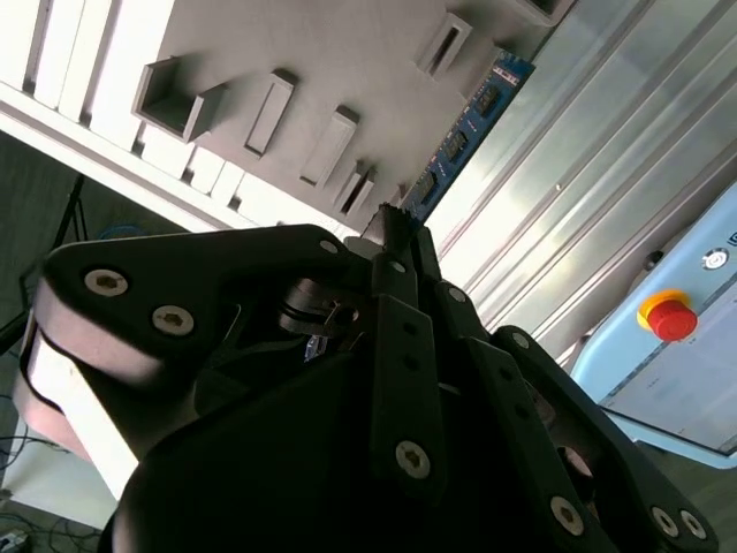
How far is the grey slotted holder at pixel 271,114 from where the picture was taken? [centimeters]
30.2 cm
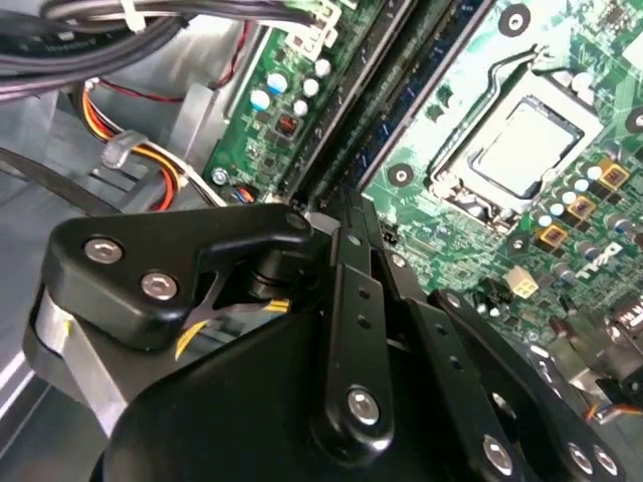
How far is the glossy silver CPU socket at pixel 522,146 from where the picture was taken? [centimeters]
17.5 cm
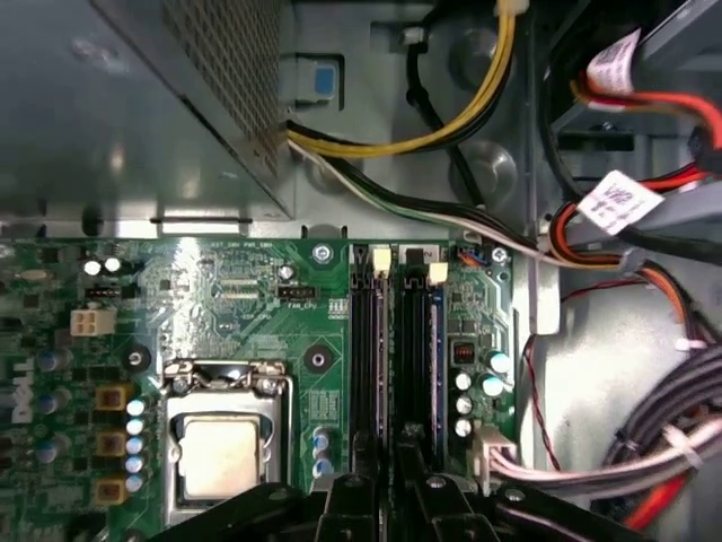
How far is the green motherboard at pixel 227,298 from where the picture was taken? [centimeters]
18.5 cm
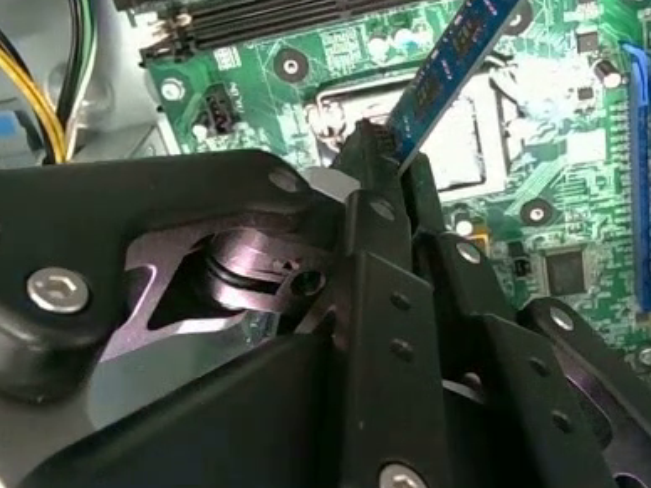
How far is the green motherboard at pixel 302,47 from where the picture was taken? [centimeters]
22.4 cm
